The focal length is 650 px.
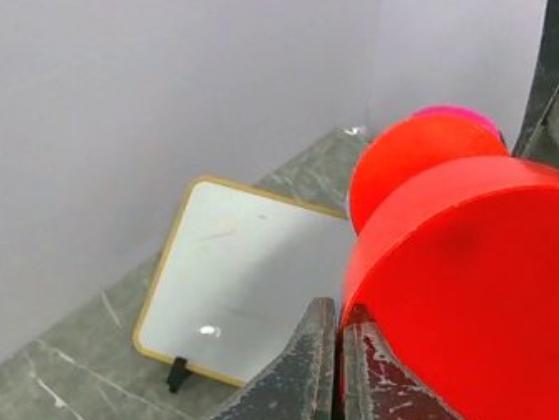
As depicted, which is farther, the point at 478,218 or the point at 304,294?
the point at 304,294

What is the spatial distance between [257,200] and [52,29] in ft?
0.887

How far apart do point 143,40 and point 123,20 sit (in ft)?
0.115

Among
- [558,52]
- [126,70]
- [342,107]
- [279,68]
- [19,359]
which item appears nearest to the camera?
[558,52]

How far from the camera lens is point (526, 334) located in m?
0.172

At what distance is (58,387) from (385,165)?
56.8 cm

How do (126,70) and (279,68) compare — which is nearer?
(126,70)

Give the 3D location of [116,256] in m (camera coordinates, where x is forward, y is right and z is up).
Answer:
(0.816, -0.196, -0.057)

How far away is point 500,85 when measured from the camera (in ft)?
2.931

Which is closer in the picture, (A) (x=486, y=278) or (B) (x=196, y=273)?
(A) (x=486, y=278)

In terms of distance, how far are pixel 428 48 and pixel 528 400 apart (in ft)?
2.773

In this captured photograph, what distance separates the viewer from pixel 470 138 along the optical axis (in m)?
0.263

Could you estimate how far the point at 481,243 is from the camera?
174 mm

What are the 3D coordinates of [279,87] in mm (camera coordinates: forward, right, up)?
(900, 2, 167)

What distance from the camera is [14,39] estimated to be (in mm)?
585

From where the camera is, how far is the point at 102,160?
72.4 cm

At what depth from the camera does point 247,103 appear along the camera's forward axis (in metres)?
0.865

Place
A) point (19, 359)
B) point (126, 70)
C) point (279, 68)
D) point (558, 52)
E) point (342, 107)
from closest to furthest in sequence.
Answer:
point (558, 52) < point (126, 70) < point (19, 359) < point (279, 68) < point (342, 107)

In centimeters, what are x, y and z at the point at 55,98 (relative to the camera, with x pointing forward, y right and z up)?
(64.4, -21.0, 10.5)

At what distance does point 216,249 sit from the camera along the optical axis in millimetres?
738

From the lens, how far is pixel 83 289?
798 mm

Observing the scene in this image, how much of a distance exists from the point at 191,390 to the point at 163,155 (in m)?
0.277
